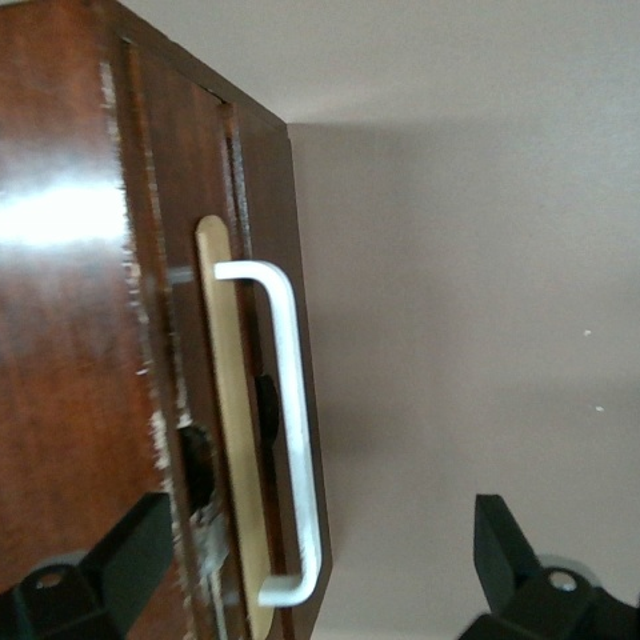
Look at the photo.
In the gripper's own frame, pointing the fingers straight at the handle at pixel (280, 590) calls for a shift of 2.5 cm left and 7.1 cm down.
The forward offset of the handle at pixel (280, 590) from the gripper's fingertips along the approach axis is 7.6 cm.
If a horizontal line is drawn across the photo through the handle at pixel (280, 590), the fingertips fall above it.
